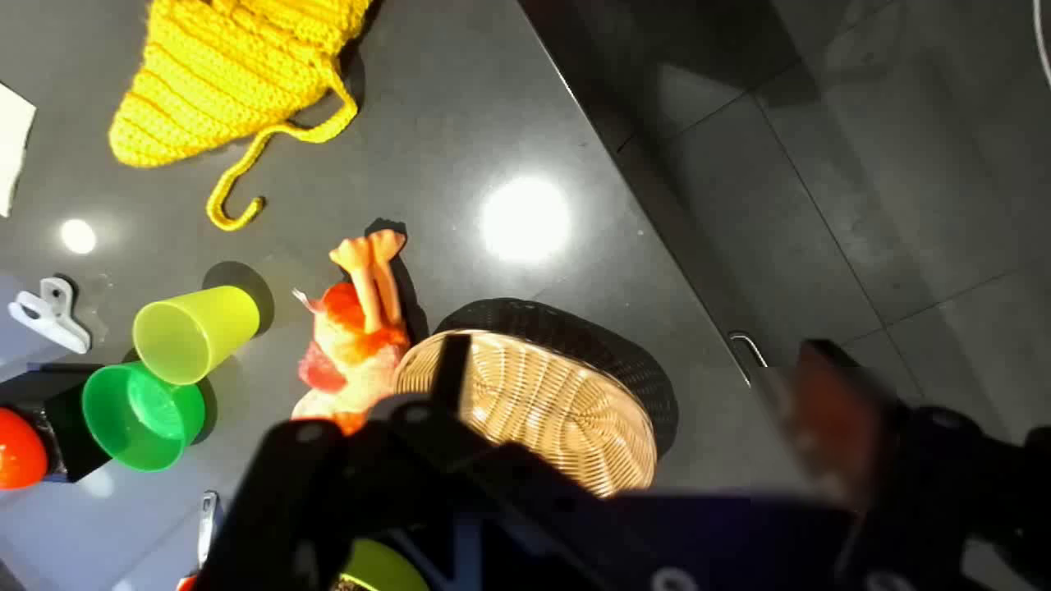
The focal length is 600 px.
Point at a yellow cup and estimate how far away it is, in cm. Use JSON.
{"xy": [210, 328], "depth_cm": 50.9}
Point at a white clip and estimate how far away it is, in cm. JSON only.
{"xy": [51, 314], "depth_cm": 61.1}
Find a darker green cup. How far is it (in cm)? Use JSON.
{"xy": [144, 414], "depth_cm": 63.4}
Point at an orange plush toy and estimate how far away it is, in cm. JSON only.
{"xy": [358, 349], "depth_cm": 48.5}
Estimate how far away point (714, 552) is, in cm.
8.2
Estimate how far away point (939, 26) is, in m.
1.192
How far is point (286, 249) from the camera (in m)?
0.548
